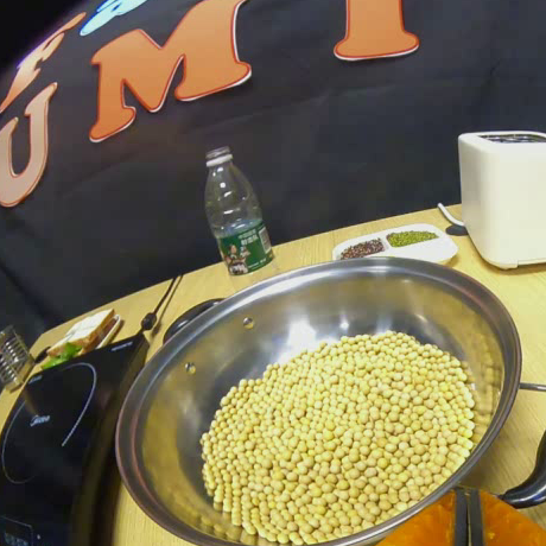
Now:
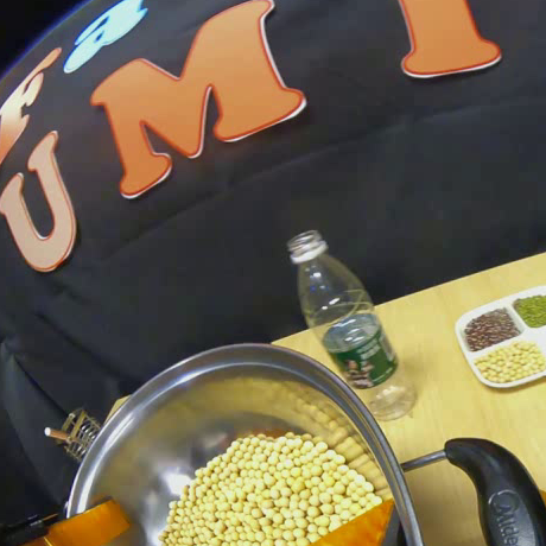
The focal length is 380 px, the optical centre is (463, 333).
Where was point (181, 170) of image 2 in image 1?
[140, 121]
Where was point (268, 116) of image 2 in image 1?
[220, 83]
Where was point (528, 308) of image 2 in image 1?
[398, 237]
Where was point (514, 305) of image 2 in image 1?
[387, 236]
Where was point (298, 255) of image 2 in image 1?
[210, 160]
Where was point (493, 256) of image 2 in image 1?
[386, 209]
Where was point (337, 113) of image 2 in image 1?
[274, 84]
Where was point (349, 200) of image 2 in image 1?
[270, 155]
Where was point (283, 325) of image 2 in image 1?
[197, 266]
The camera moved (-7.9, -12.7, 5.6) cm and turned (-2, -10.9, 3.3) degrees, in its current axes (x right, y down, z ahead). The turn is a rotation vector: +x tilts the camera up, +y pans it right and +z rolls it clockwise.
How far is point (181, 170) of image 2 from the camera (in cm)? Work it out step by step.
Match in image 1: (140, 121)
Lens distortion: too large to triangulate
Depth by eye: about 40.0 cm
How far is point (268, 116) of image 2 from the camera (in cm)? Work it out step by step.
Match in image 1: (220, 83)
Lens distortion: too large to triangulate
Depth by eye: about 39.9 cm
